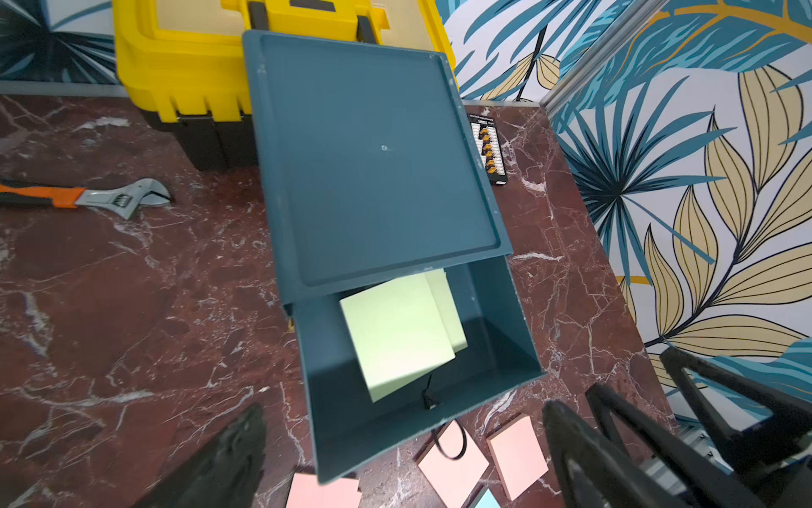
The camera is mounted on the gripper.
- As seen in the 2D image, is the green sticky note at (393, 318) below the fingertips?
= no
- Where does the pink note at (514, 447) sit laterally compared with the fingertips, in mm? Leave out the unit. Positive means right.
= +162
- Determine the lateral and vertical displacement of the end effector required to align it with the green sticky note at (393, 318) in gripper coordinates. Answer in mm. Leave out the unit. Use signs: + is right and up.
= -9, -63
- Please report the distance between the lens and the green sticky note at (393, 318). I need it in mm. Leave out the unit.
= 234
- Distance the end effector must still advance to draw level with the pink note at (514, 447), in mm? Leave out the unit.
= 191
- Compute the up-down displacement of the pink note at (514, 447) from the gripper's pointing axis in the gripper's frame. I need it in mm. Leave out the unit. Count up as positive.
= -340
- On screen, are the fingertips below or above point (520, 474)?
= above
